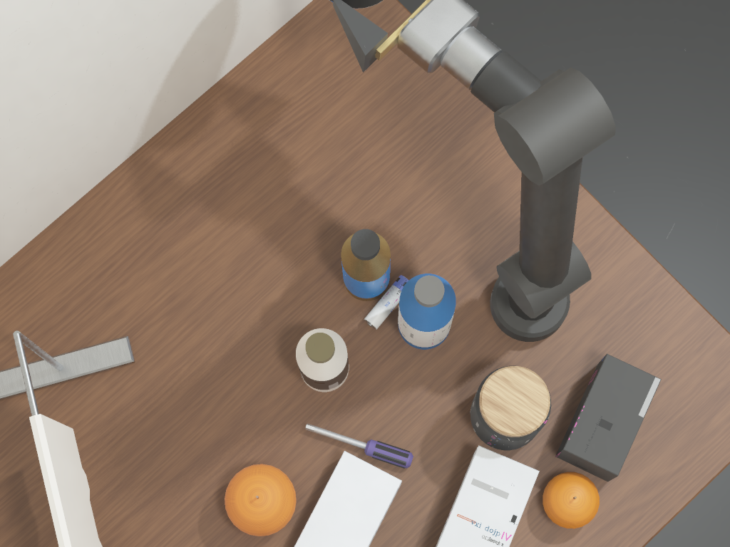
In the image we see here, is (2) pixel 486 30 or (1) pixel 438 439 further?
(2) pixel 486 30

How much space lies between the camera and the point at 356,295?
1.620m

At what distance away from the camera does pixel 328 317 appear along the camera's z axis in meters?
1.632

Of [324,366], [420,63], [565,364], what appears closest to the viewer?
[420,63]

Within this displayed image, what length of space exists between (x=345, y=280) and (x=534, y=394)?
248mm

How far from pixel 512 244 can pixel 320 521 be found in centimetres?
38.0

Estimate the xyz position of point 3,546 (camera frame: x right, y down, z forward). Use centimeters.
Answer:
(-39.1, 29.6, 157.8)

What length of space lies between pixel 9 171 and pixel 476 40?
19.27 inches

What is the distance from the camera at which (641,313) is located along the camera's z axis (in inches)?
64.17

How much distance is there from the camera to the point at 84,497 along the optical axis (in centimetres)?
148.1

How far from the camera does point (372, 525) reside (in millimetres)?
1540

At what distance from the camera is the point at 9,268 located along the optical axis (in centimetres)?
164.9

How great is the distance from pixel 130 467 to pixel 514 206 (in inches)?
20.44

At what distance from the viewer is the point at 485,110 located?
168.6 cm

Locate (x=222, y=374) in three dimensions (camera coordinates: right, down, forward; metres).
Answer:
(-0.158, 0.113, 1.619)

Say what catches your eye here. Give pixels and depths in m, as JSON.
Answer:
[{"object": "screwdriver", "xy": [371, 448], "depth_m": 1.580}, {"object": "box", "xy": [608, 418], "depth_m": 1.532}]

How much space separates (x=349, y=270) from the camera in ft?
5.004

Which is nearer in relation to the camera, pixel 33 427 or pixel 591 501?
pixel 33 427
